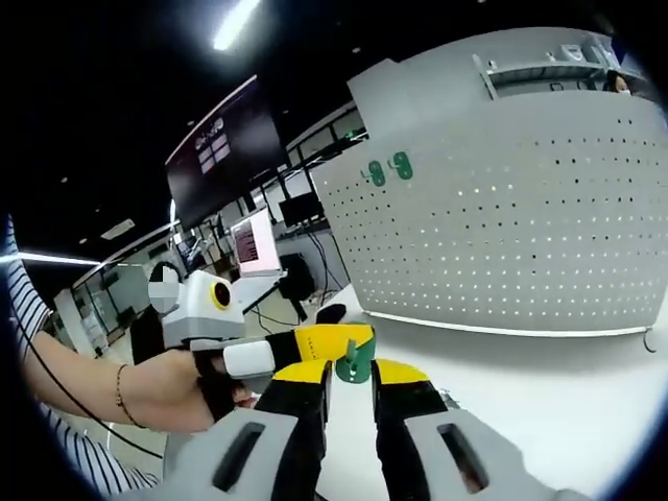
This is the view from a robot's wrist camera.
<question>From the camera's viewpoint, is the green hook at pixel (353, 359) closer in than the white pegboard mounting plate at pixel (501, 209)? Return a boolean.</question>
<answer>True</answer>
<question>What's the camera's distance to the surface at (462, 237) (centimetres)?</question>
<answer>About 30 cm.</answer>
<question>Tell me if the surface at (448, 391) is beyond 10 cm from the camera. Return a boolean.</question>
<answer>True</answer>
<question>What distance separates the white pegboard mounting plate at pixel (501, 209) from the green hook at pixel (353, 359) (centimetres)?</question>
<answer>roughly 27 cm</answer>
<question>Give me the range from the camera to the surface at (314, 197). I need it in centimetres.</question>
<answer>310 cm, roughly.</answer>
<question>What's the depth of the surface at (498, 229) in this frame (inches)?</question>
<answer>The depth is 10 in.</answer>
